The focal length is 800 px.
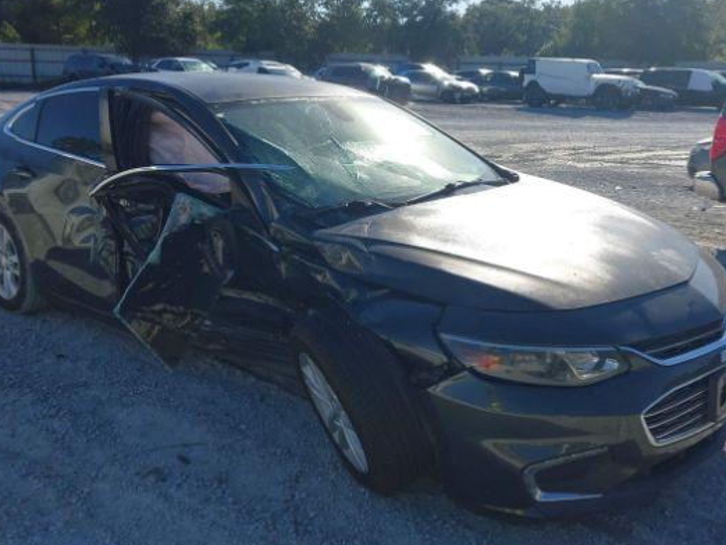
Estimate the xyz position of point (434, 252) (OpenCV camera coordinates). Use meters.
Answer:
(0.29, -0.08, 3.21)

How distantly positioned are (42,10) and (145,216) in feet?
157

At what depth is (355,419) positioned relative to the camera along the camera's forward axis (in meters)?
3.04

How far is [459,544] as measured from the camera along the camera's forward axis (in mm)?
3035

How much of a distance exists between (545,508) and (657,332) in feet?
2.45

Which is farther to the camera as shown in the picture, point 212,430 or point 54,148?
point 54,148

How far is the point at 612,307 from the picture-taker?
2966 mm

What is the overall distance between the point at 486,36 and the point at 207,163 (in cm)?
7340

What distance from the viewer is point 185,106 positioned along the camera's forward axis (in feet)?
13.3

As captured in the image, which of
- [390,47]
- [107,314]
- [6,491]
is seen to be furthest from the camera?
[390,47]

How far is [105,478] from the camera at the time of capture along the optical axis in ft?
11.3

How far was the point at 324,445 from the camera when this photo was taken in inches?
147

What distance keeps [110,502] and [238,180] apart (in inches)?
59.1

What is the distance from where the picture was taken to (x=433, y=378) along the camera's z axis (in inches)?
115

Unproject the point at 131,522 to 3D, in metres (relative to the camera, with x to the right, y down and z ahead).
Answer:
(-0.91, 0.99, 3.13)

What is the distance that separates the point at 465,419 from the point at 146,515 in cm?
135

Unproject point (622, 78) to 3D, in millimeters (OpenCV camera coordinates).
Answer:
(10057, -7528, 31413)

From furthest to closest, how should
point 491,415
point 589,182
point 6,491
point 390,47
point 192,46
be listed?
point 390,47 > point 192,46 > point 589,182 > point 6,491 > point 491,415

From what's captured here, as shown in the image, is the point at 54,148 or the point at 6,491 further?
the point at 54,148

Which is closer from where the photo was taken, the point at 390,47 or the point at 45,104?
the point at 45,104

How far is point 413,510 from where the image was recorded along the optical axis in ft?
10.6

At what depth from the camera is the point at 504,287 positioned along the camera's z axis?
2980 mm

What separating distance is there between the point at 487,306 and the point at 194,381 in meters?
2.07
